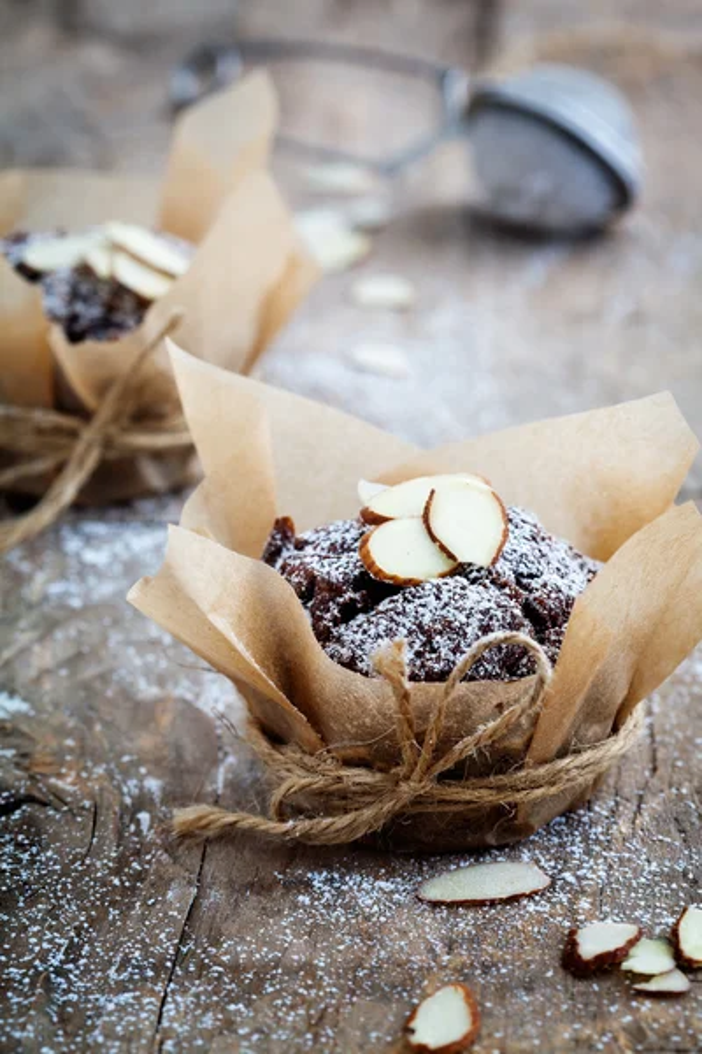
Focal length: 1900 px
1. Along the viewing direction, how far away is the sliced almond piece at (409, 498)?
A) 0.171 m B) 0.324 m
B)
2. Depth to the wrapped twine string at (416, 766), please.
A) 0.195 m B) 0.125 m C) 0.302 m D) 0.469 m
C)
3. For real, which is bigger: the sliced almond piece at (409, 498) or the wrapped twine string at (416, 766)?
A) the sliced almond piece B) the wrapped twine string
B)
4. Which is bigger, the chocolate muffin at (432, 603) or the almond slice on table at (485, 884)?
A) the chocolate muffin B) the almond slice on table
A)
